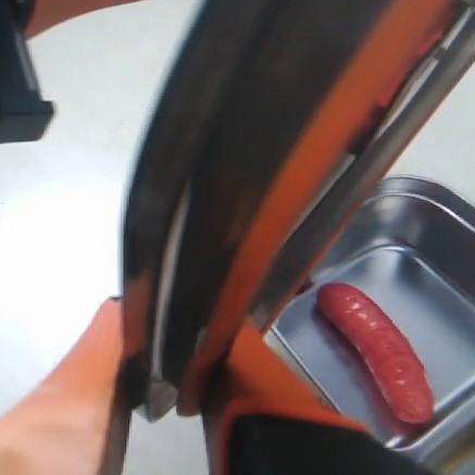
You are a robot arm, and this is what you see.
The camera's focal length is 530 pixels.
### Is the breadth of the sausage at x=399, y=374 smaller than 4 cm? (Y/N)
Y.

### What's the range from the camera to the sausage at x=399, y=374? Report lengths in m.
0.309 m.

